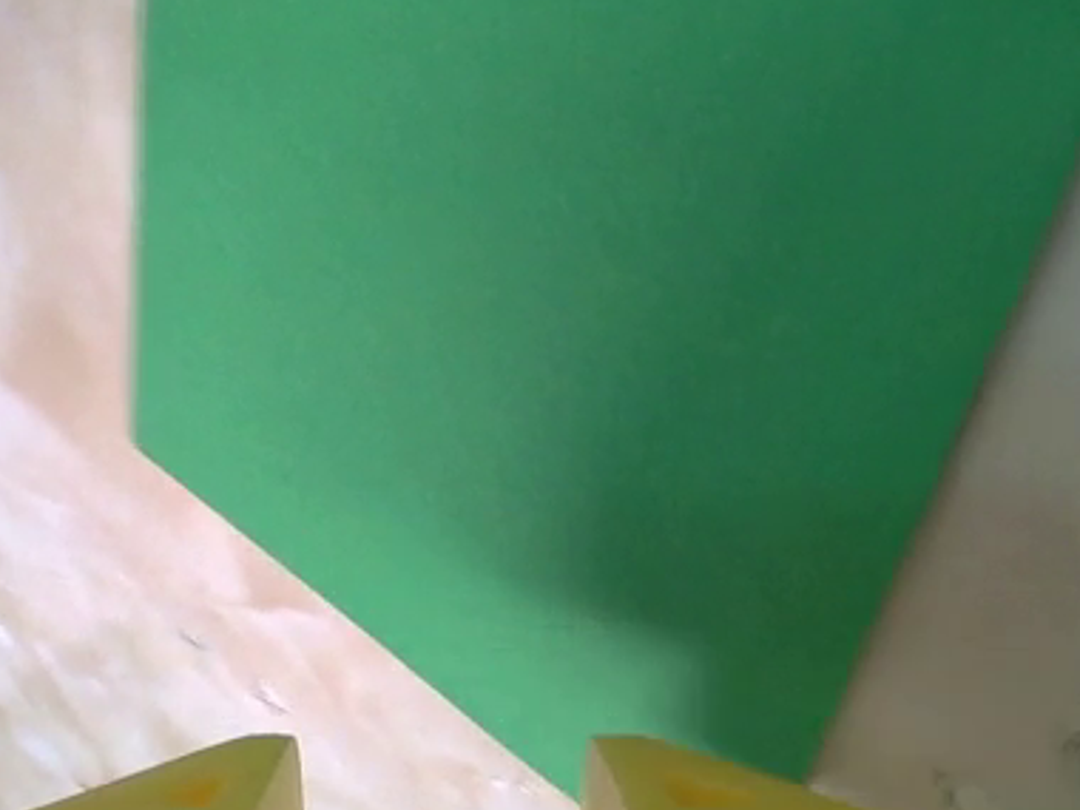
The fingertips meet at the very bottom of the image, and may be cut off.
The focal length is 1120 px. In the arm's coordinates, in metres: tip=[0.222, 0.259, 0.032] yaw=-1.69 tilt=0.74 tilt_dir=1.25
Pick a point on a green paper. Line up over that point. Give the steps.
Green paper: at (638, 41)
Going straight down, the gripper lands at: (582, 682)
Error right in the image ≈ 0.004 m
Error up in the image ≈ 0.060 m
Image right, in the arm's axes = (cos(yaw), sin(yaw)) = (cos(-1.69), sin(-1.69)) = (-0.119, -0.993)
Image up, in the arm's axes = (-sin(yaw), cos(yaw)) = (0.993, -0.119)
Move = error right × image right + error up × image up = 0.004 × (-0.119, -0.993) + 0.060 × (0.993, -0.119) = (0.059, -0.011) m
Goal = tip + move = (0.222, 0.259) + (0.059, -0.011) = (0.281, 0.248) m
Distance to move = √(0.059² + (-0.011)²) = 0.060 m
Lined up before the move (within 0.02 m)? 0.060 ≥ 0.02, so no
